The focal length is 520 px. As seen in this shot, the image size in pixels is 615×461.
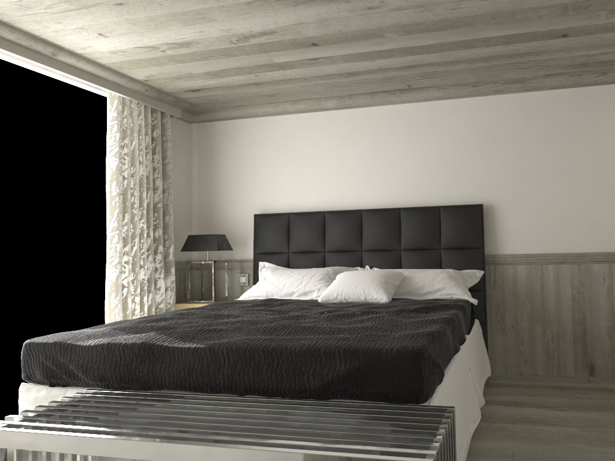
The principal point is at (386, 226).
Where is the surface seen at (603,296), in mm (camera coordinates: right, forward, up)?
(1988, 4808, -638)

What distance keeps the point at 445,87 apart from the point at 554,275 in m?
2.09

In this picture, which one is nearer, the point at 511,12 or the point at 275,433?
the point at 275,433

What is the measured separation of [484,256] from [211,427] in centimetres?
346

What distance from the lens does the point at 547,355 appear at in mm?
4911

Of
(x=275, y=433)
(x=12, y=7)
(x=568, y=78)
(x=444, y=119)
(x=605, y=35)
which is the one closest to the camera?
(x=275, y=433)

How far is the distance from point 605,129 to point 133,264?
454 cm

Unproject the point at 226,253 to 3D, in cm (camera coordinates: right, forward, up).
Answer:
(-175, 577, -29)

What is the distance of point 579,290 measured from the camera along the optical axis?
4861 mm

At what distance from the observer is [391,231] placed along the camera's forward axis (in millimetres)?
5183

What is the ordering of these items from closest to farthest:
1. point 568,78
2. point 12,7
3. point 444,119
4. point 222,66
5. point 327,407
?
point 327,407
point 12,7
point 222,66
point 568,78
point 444,119

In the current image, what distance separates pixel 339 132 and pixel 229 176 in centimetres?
135

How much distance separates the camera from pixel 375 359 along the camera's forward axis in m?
2.33

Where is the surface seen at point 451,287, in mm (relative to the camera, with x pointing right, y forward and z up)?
(551, 4444, -519)

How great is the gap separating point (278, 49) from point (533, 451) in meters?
3.34

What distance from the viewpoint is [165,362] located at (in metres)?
2.60

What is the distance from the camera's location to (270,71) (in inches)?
180

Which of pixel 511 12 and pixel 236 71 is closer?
pixel 511 12

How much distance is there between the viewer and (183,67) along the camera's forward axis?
4.41 meters

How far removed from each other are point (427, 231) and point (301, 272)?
50.0 inches

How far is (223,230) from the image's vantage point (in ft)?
19.0

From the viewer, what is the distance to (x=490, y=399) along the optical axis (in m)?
4.19
